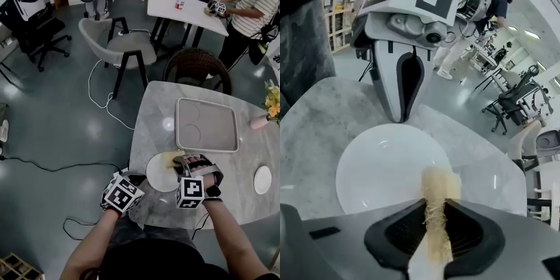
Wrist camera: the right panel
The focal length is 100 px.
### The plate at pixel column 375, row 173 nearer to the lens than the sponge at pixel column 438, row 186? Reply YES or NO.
NO

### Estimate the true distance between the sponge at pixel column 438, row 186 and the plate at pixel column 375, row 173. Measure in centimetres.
8.3 centimetres

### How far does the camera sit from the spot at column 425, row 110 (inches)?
7.9 inches

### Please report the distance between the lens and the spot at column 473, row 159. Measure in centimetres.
19.5 centimetres

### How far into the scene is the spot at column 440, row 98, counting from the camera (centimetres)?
138.2 centimetres

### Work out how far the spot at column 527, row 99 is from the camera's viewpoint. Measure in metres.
1.669 metres

